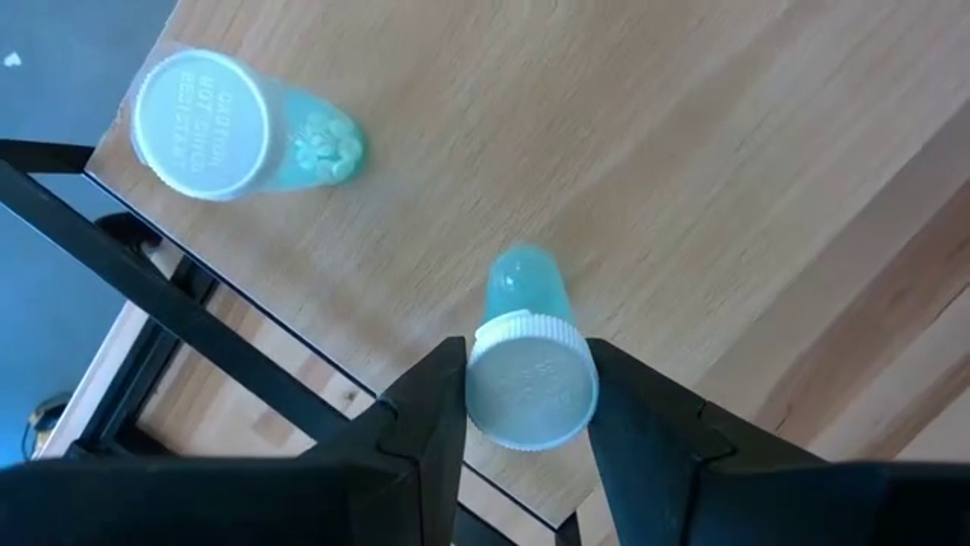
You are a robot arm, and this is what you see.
1. Find the true width of the white cap located at (534,381). Measure in centimeters. No need to be exact. Answer in JSON.
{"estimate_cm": 2}
